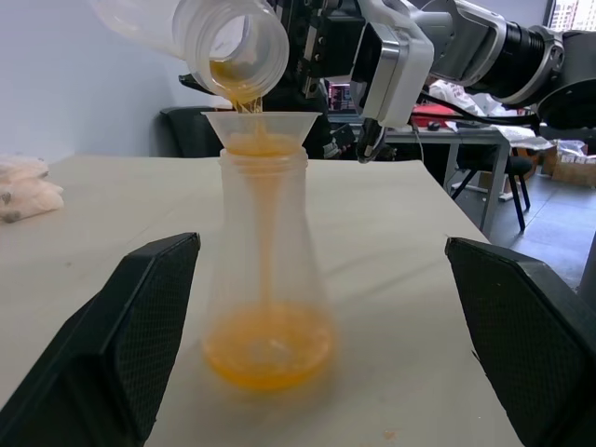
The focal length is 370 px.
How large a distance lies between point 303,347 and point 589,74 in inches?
11.21

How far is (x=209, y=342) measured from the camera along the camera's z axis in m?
0.235

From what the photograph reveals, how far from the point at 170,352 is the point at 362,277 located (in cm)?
26.3

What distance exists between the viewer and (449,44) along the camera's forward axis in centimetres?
26.0

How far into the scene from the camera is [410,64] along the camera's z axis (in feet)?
0.555

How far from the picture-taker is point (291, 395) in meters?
0.206

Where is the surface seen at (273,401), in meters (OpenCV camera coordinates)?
(-0.013, 0.098, 0.202)

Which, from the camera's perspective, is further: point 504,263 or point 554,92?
point 554,92

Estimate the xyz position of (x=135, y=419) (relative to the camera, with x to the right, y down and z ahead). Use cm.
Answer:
(-2.8, 3.4, 6.4)

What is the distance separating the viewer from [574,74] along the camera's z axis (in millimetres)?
271

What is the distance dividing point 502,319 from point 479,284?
0.037 ft

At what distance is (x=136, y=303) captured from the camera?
62mm

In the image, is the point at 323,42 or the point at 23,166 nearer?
the point at 323,42

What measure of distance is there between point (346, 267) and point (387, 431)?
0.566ft

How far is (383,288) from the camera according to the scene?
12.17 inches

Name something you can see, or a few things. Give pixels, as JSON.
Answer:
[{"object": "funnel", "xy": [261, 127]}]

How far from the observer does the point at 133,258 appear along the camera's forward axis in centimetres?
7.5

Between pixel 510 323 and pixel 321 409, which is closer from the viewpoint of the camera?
pixel 510 323
